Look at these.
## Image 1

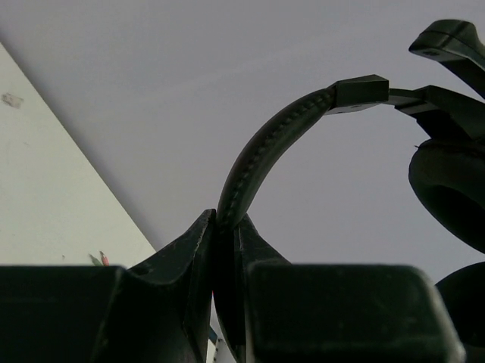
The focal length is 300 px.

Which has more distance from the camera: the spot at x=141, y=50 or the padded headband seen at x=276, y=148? The spot at x=141, y=50.
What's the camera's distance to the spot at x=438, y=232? 56.1 cm.
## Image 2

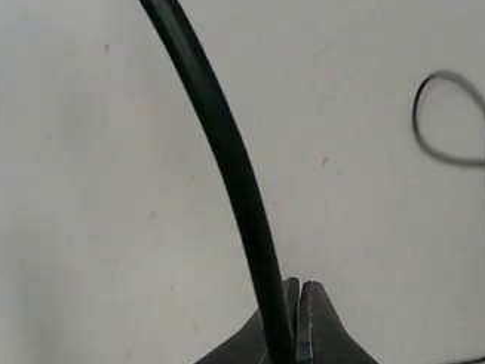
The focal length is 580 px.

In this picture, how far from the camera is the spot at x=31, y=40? 63.2 cm.
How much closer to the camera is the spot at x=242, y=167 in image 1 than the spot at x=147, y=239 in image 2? 34.8 cm.
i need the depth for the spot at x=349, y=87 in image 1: 12.4 cm.
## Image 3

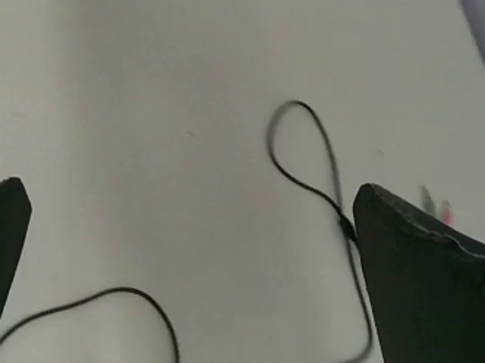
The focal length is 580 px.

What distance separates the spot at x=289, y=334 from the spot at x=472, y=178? 25.8 cm.
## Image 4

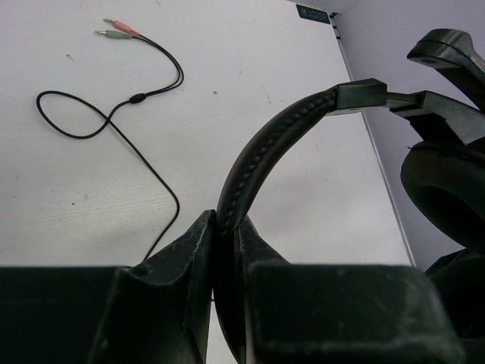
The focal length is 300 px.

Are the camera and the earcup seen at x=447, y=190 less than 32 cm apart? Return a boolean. True
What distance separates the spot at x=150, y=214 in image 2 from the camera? 47.9 cm.
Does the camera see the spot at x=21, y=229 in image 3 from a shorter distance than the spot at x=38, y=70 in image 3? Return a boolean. True
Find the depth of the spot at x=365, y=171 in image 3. 54.7 cm.
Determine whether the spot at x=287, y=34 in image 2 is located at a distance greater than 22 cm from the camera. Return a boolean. True
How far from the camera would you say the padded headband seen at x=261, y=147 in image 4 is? 12.1 cm.
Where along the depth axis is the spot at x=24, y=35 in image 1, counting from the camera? 45.6 cm.
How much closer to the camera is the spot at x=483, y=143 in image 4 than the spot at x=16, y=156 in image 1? 32.2 cm.
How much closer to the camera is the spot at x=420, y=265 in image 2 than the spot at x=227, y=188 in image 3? 10.8 cm.
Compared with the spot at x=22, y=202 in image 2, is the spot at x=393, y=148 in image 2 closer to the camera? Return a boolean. True
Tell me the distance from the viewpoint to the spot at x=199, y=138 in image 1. 52.4 cm.
